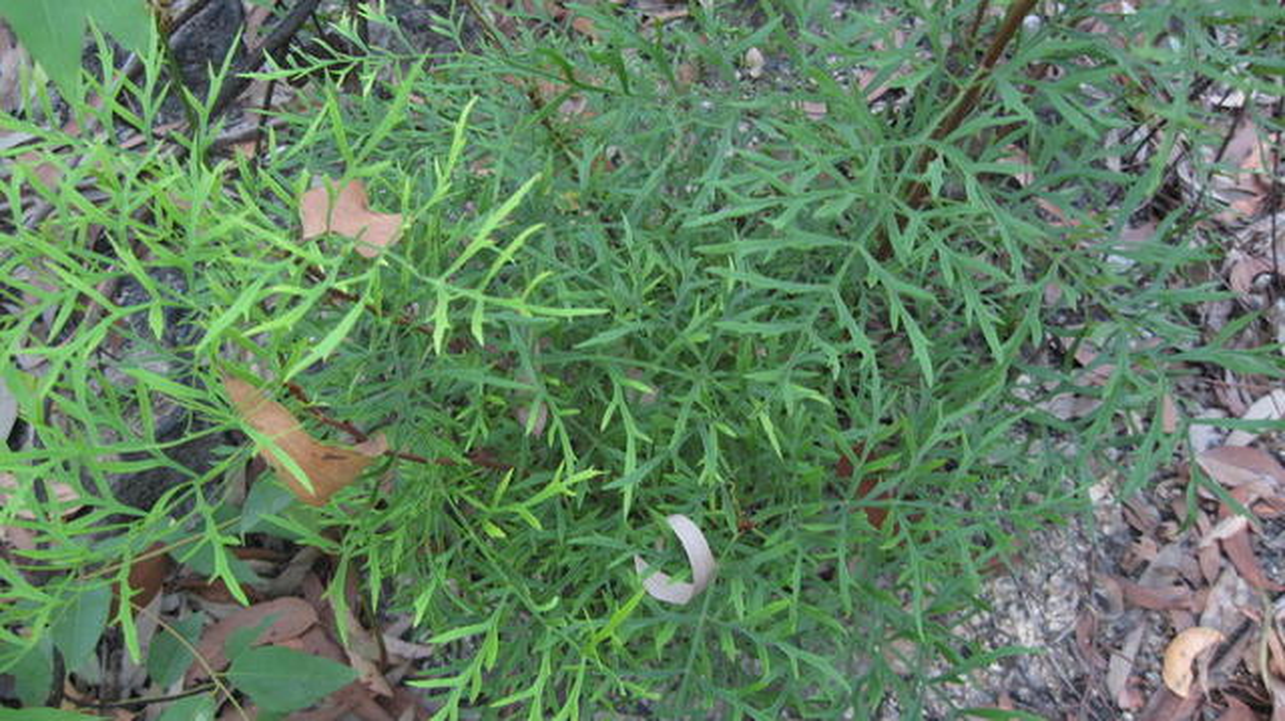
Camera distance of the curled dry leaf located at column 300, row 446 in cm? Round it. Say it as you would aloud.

sixty-nine centimetres

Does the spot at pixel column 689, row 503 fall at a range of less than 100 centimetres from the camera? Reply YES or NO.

YES

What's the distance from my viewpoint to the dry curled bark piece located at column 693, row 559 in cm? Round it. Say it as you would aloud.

seventy-eight centimetres

